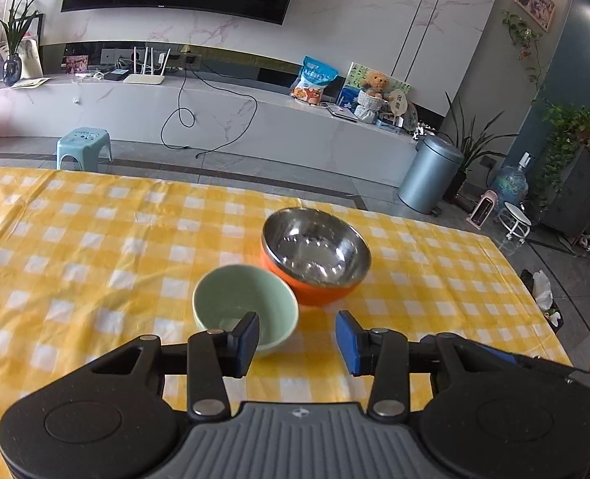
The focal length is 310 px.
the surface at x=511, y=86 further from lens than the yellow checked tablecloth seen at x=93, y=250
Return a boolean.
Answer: true
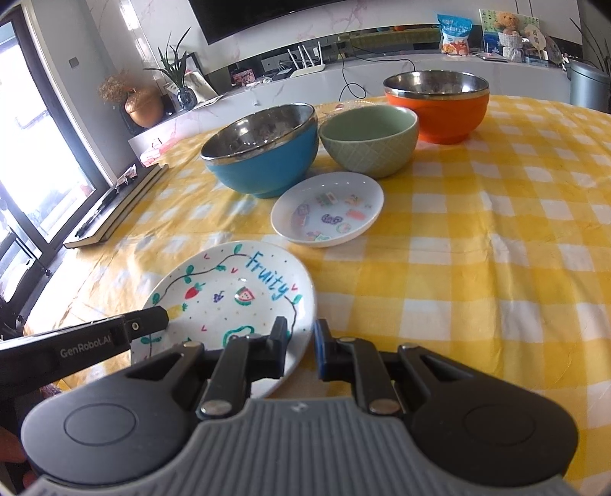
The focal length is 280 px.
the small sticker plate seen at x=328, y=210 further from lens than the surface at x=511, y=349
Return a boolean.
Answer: true
